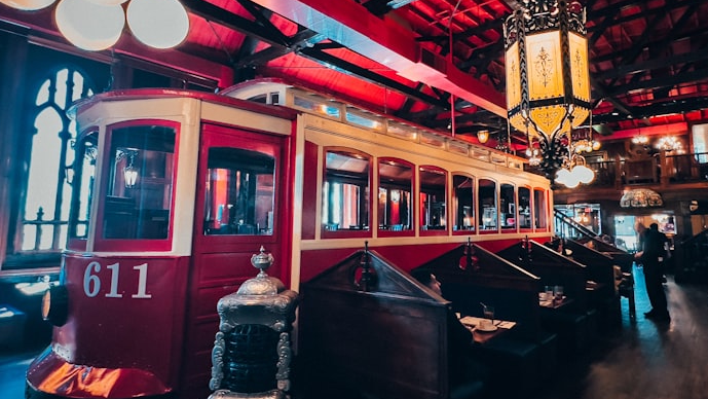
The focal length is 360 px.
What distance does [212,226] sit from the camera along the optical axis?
13.6 ft

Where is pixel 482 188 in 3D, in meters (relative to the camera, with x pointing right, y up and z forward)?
(2.62, 0.22, 7.11)

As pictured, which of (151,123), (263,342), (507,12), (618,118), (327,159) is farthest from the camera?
(618,118)

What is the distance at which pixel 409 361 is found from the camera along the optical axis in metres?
2.97

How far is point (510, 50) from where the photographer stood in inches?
145

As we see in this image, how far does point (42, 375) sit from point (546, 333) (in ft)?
16.9

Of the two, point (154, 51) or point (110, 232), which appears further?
point (154, 51)

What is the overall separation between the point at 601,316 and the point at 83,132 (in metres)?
7.86

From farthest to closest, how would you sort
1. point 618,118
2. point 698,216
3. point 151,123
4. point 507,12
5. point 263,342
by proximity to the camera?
1. point 698,216
2. point 618,118
3. point 507,12
4. point 151,123
5. point 263,342

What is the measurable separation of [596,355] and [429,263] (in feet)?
8.82

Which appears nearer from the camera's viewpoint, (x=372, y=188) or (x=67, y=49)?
(x=372, y=188)

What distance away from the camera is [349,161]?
17.2 feet

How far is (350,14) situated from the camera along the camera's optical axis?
447cm

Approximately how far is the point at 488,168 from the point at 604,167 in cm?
1213

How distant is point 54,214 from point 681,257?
1693cm

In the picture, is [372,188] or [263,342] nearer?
[263,342]

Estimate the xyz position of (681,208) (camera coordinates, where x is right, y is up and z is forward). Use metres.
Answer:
(13.45, -0.36, 13.78)

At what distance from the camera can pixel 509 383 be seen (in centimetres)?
362

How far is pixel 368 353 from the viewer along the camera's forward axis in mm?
3273

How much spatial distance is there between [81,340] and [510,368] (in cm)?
398

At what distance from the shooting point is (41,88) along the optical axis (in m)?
6.72

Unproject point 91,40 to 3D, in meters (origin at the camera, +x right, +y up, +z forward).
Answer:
(-1.59, 0.98, 2.37)

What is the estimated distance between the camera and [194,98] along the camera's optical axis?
352 cm
